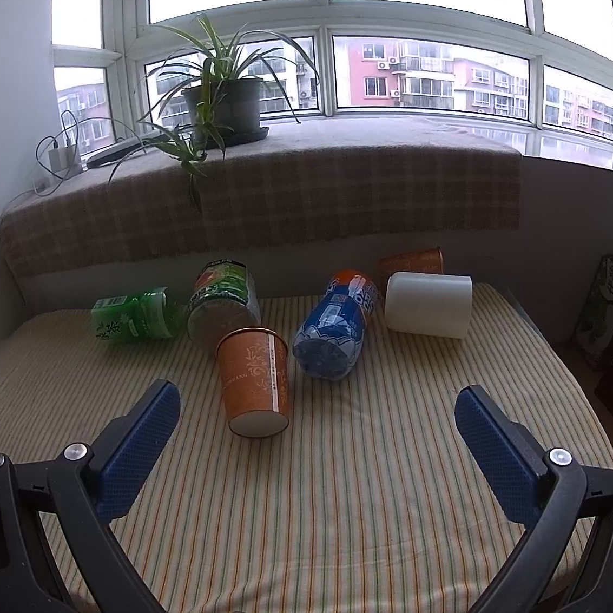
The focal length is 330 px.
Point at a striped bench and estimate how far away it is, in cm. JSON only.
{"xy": [366, 493], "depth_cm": 22.6}
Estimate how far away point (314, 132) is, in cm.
55.1
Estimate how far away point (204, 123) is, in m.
0.382
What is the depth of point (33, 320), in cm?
44.9
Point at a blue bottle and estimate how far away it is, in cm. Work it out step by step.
Position in the image: (337, 329)
Edge pixels: (309, 313), (363, 340)
Size in pixels = sqrt((363 - 309)^2 + (340 - 313)^2) = 60 px
Real size: about 6.0 cm
Distance = focal length * real size / size in pixels = 330 * 6.0 / 60 = 33.0 cm
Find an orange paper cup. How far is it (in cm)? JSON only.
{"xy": [255, 380], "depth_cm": 26.9}
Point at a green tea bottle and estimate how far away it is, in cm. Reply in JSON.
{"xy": [133, 323], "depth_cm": 36.9}
